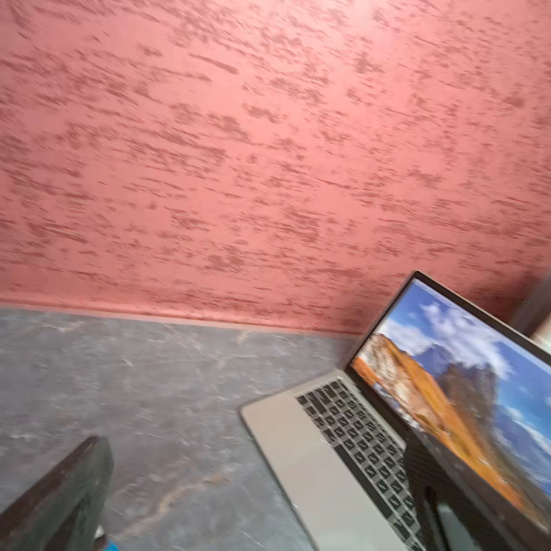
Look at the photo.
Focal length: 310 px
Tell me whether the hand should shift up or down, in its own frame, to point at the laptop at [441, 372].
down
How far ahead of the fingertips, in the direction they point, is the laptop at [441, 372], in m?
0.275 metres
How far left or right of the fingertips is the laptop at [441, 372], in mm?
264 millimetres to the right
